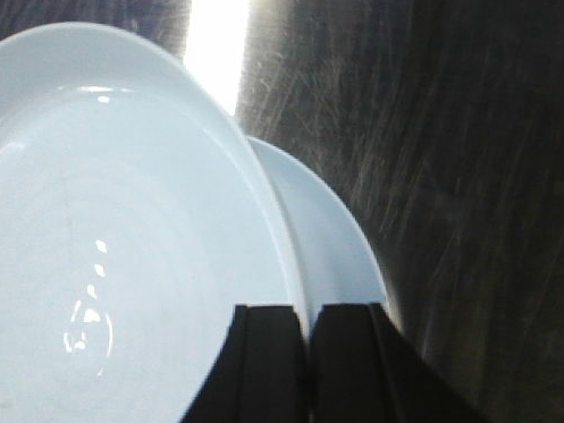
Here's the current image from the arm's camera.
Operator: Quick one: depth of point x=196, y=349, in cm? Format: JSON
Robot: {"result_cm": 15.1}
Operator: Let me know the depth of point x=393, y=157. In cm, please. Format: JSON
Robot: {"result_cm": 23.2}
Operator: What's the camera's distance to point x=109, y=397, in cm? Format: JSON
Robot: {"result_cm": 16.0}
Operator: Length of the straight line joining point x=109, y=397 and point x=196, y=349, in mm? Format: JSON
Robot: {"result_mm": 30}
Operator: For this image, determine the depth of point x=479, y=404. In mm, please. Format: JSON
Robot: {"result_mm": 201}
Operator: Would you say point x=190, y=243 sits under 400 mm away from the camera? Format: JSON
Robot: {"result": true}
